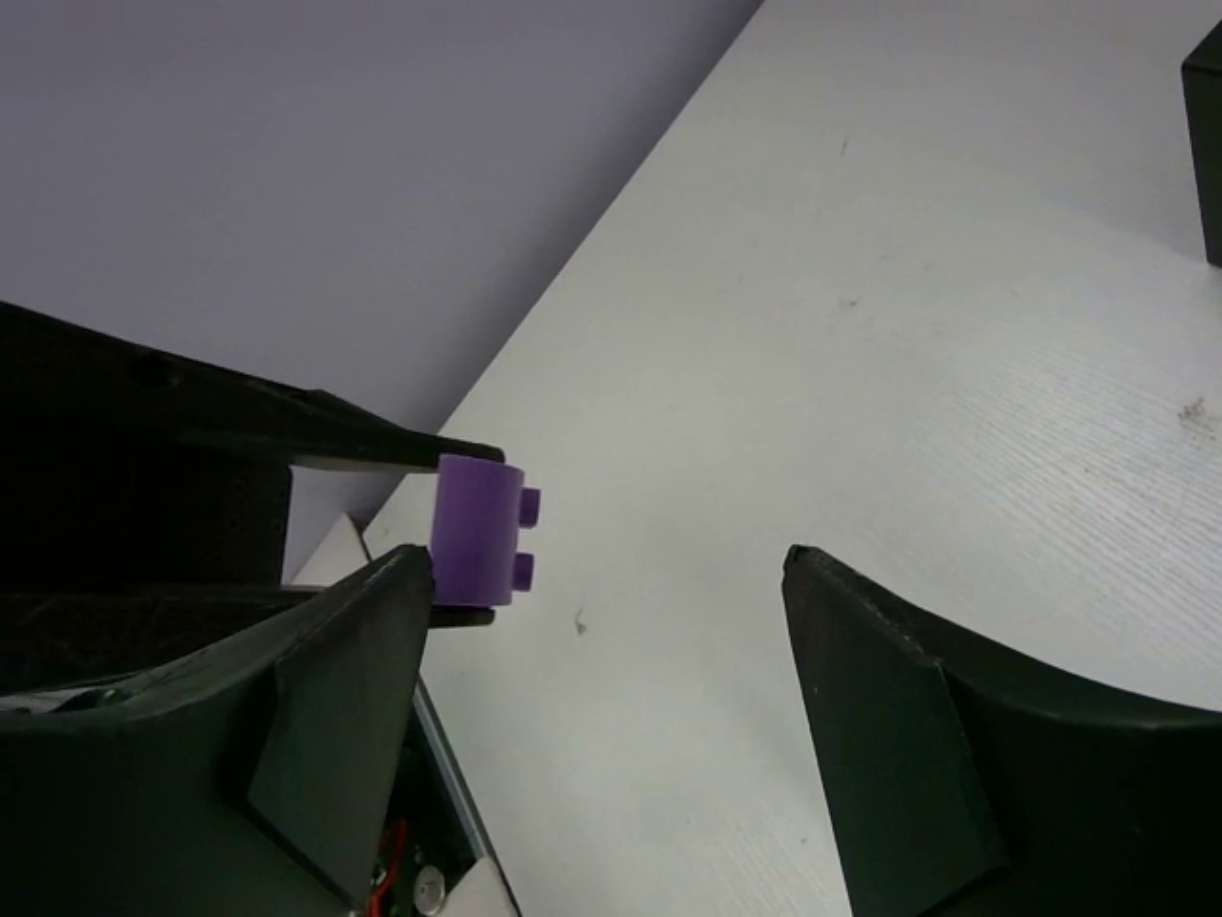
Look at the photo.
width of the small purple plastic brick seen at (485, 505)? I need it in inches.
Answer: Around 0.7 inches.
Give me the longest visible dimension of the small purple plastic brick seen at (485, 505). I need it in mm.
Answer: Around 31 millimeters.
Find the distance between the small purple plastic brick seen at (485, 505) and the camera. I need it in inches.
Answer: Around 6.4 inches.
